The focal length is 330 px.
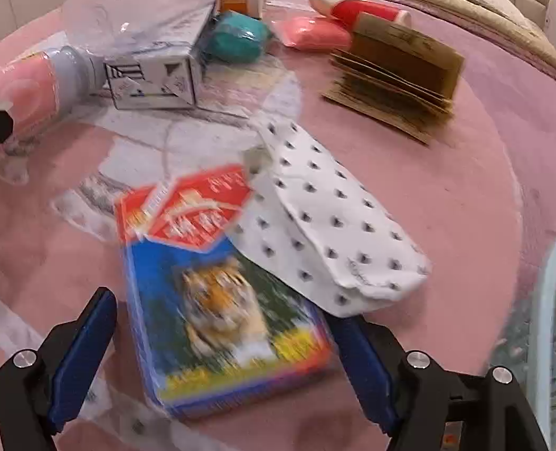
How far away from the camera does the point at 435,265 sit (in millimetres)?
144

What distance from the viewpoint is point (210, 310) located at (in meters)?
0.10

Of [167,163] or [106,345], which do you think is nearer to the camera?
[106,345]

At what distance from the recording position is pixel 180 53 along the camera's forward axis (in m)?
0.16

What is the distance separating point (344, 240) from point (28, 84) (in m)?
0.18

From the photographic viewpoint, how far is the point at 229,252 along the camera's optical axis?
0.11m

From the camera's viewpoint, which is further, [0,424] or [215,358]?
[215,358]

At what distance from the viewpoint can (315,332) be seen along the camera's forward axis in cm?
10.2

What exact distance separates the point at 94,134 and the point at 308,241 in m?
0.15

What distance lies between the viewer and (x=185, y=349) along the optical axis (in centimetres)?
9.4

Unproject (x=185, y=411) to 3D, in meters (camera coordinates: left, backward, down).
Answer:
(0.028, -0.090, 0.061)

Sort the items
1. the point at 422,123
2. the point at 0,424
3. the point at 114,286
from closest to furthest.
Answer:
the point at 0,424 → the point at 114,286 → the point at 422,123

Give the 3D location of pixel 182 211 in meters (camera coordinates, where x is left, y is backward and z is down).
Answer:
(0.037, -0.122, -0.005)

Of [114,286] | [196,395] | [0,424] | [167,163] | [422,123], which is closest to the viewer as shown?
[0,424]

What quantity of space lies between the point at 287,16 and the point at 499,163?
244 mm

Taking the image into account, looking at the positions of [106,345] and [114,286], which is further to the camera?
[114,286]

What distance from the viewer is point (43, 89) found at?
13.6cm

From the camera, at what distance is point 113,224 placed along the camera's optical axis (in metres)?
0.14

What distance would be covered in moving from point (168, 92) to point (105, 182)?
6.9 cm

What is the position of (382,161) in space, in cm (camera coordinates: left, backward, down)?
(-6.0, -17.7, -3.5)

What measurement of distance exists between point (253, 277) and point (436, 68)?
0.18 m

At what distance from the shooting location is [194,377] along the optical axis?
9.0 cm

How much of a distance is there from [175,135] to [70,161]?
0.06m
